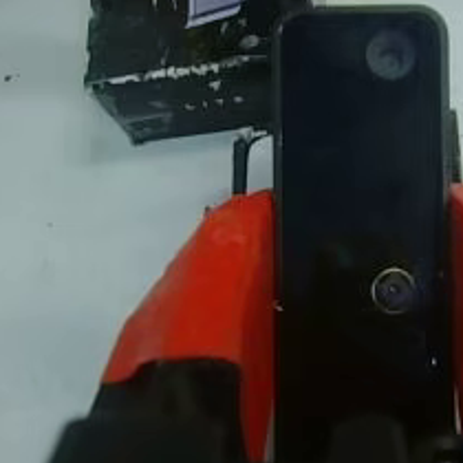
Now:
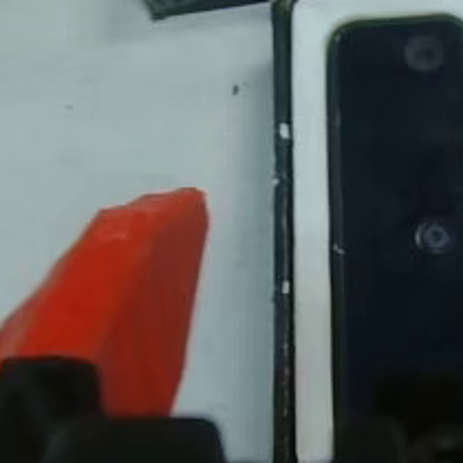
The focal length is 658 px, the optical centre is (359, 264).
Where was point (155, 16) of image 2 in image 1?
[135, 141]
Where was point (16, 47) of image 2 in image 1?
[5, 168]
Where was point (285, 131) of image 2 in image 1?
hidden
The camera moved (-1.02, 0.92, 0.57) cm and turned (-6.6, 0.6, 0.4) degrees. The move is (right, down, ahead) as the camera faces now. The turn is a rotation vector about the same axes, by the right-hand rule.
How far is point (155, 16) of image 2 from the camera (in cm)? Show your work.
In image 1: (135, 141)
Lens distortion: small
Corrected for the turn = (135, 141) rotated by (6.6, -0.6, -0.4) degrees = (120, 62)
Shift in y = 62 − 16 = 46 px
Pixels from centre = 62 − 264 = -202 px
Depth = (focal length × move down − pixels from centre × move ahead) ÷ shift = (658 × 0.92 − (-202) × 0.57) ÷ 46 = (605.36 − (-115.14)) ÷ 46 = 720.5 ÷ 46 = 15.7 cm
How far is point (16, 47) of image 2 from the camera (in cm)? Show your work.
In image 1: (5, 168)
Lens distortion: small
Corrected for the turn = (5, 168) rotated by (6.6, -0.6, -0.4) degrees = (-13, 91)
Shift in y = 91 − 47 = 44 px
Pixels from centre = 91 − 264 = -173 px
Depth = (focal length × move down − pixels from centre × move ahead) ÷ shift = (658 × 0.92 − (-173) × 0.57) ÷ 44 = (605.36 − (-98.61)) ÷ 44 = 703.97 ÷ 44 = 16.0 cm
